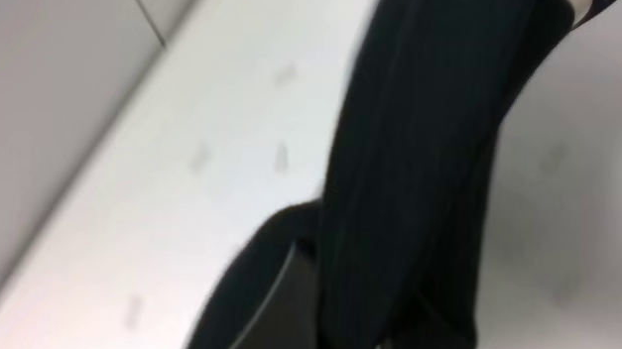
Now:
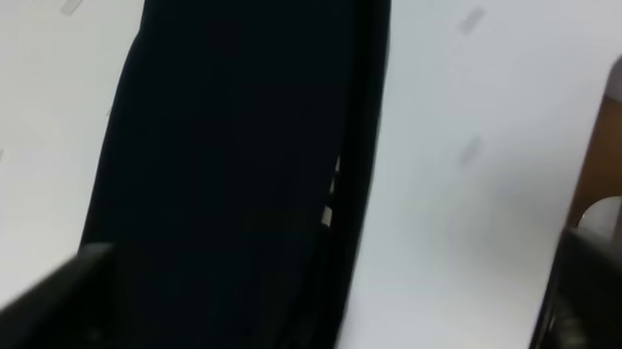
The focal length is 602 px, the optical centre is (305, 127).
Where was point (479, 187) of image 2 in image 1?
[575, 316]
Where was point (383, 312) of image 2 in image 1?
out of view
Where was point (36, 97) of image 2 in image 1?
[163, 236]
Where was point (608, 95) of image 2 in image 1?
out of view
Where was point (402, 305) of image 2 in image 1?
out of view
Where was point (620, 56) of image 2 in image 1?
out of view
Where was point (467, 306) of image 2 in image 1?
out of view
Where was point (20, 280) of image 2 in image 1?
out of view
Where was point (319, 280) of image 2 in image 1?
out of view
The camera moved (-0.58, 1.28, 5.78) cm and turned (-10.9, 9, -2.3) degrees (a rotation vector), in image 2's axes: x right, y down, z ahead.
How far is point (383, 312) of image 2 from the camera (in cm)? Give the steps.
In image 1: out of view, so can't triangulate
Depth by eye ≈ 42.5 cm
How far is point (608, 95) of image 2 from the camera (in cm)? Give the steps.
In image 1: out of view, so can't triangulate
Depth by eye ≈ 48.7 cm
